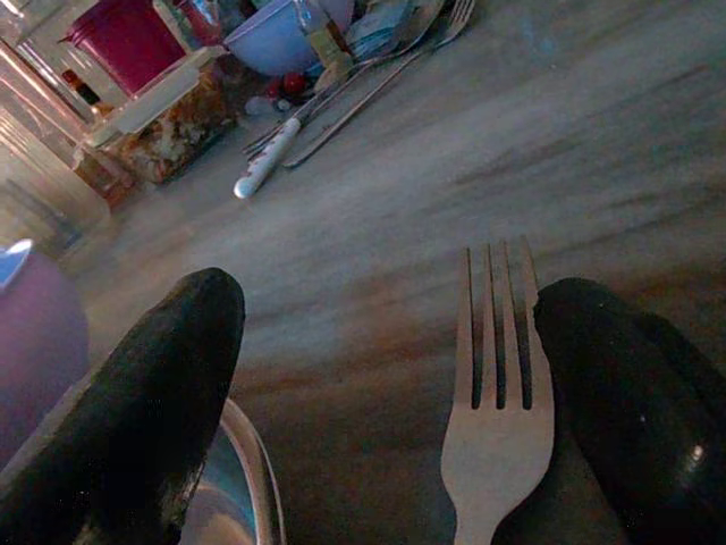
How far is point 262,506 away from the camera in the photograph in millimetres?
93

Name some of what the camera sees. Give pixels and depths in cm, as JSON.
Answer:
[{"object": "fork", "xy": [496, 427], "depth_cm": 9.3}]

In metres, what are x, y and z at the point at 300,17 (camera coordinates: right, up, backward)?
(-0.050, 0.207, -0.381)

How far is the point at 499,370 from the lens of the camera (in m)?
0.104

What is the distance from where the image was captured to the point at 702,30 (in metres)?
0.156

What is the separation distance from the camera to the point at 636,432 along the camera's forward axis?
65mm

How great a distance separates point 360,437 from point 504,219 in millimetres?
79

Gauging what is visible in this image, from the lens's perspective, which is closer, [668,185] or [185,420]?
[185,420]

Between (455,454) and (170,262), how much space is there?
0.245m

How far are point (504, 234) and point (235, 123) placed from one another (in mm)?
403

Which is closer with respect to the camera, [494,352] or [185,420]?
[185,420]

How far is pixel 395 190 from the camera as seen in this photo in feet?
0.656

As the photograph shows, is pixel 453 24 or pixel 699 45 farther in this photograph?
pixel 453 24

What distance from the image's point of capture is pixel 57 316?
197 mm

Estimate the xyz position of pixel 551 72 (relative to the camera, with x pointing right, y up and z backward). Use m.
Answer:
(0.082, 0.083, -0.195)

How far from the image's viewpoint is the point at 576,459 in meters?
0.084

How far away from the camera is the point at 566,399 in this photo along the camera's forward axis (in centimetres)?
8.8

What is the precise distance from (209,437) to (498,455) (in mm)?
55
